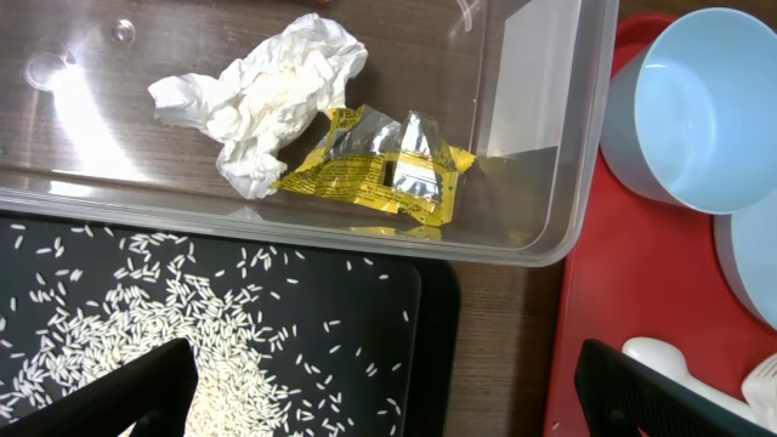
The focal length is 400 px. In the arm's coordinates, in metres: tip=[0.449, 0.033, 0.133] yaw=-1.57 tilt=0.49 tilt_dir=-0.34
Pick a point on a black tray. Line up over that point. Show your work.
Black tray: pixel (344, 295)
Where the gripper would land: (345, 278)
Offset right in the image ≈ -0.001 m
Offset up in the image ≈ -0.010 m
Image right, in the arm's axes = (cos(yaw), sin(yaw)) = (cos(-1.57), sin(-1.57)) = (0.001, -1.000)
Image up, in the arm's axes = (-sin(yaw), cos(yaw)) = (1.000, 0.001)
Move = offset right × image right + offset up × image up = -0.001 × (0.001, -1.000) + (-0.010) × (1.000, 0.001) = (-0.010, 0.001) m
Target = tip + move = (0.449, 0.033) + (-0.010, 0.001) = (0.439, 0.034) m
Distance to move = √((-0.010)² + 0.001²) = 0.010 m
Lined up to begin with (within 0.02 m)? 0.010 < 0.02, so yes
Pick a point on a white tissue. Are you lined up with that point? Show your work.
White tissue: pixel (251, 108)
Where the gripper would land: (345, 278)
Offset right in the image ≈ -0.049 m
Offset up in the image ≈ 0.088 m
Image right, in the arm's axes = (cos(yaw), sin(yaw)) = (cos(-1.57), sin(-1.57)) = (0.001, -1.000)
Image up, in the arm's axes = (-sin(yaw), cos(yaw)) = (1.000, 0.001)
Move = offset right × image right + offset up × image up = -0.049 × (0.001, -1.000) + 0.088 × (1.000, 0.001) = (0.088, 0.049) m
Target = tip + move = (0.449, 0.033) + (0.088, 0.049) = (0.537, 0.082) m
Distance to move = √(0.088² + 0.049²) = 0.101 m
Lined up (within 0.02 m)? 0.101 ≥ 0.02, so no
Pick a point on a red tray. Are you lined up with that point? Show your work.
Red tray: pixel (646, 289)
Where the gripper would land: (345, 278)
Offset right in the image ≈ 0.212 m
Offset up in the image ≈ -0.013 m
Image right, in the arm's axes = (cos(yaw), sin(yaw)) = (cos(-1.57), sin(-1.57)) = (0.001, -1.000)
Image up, in the arm's axes = (-sin(yaw), cos(yaw)) = (1.000, 0.001)
Move = offset right × image right + offset up × image up = 0.212 × (0.001, -1.000) + (-0.013) × (1.000, 0.001) = (-0.013, -0.212) m
Target = tip + move = (0.449, 0.033) + (-0.013, -0.212) = (0.436, -0.179) m
Distance to move = √((-0.013)² + (-0.212)²) = 0.212 m
Lined up (within 0.02 m)? 0.212 ≥ 0.02, so no
